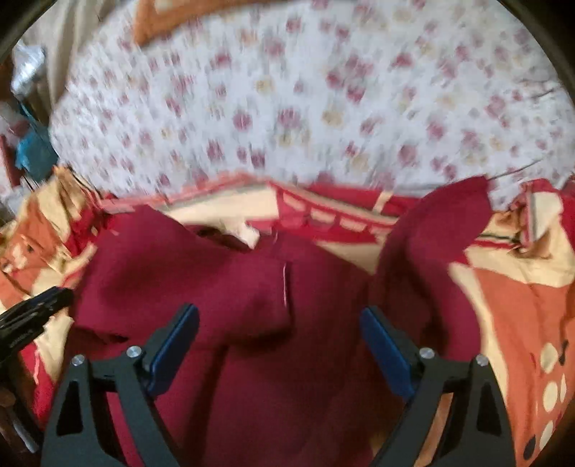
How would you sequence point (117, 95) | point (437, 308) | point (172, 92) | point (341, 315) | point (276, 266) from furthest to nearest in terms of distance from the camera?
1. point (117, 95)
2. point (172, 92)
3. point (276, 266)
4. point (341, 315)
5. point (437, 308)

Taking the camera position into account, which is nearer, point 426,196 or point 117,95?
point 426,196

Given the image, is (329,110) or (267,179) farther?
(267,179)

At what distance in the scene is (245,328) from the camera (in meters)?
0.165

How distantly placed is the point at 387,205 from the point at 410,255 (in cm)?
8.5

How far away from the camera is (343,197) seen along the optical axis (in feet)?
0.824

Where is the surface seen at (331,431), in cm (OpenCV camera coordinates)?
(3.6, 12.6, 10.7)

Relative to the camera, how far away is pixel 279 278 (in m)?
0.190

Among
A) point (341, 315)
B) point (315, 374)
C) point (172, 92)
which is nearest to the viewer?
point (315, 374)

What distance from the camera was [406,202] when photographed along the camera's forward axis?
230mm

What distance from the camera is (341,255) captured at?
0.229m

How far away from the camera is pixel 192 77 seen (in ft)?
0.775

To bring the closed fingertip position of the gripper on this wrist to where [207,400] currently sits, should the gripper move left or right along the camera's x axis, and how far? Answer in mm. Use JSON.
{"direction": "left", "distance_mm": 55}

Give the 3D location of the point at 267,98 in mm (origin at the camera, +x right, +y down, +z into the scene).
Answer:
(-13, -187, 235)

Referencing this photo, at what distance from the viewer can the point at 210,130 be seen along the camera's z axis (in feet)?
0.876

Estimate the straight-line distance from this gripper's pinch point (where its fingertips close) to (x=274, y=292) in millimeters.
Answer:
53

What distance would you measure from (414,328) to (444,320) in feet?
0.083

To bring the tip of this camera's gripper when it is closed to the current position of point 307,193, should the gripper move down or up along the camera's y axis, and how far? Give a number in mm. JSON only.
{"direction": "up", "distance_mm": 101}

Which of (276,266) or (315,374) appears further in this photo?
(276,266)

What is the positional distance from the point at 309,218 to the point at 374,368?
18.0 centimetres

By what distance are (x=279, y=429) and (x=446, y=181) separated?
0.321m

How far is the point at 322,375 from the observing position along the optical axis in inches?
5.52

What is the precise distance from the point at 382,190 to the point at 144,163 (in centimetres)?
37.5

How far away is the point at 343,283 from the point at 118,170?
0.441m

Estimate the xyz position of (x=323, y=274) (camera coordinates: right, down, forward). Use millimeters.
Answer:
(42, 26, 199)

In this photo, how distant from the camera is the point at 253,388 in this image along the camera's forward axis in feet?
0.455

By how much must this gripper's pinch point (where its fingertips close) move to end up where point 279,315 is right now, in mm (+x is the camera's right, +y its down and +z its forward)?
(1, 20, 43)
